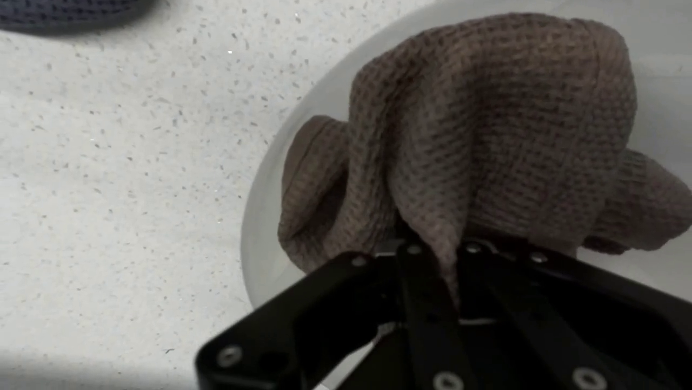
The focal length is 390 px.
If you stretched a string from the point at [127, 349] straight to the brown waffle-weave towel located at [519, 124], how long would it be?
0.324 m
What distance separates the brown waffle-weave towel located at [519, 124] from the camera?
0.123 m
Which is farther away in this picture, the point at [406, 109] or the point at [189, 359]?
the point at [189, 359]
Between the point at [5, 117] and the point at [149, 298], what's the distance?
0.140 m
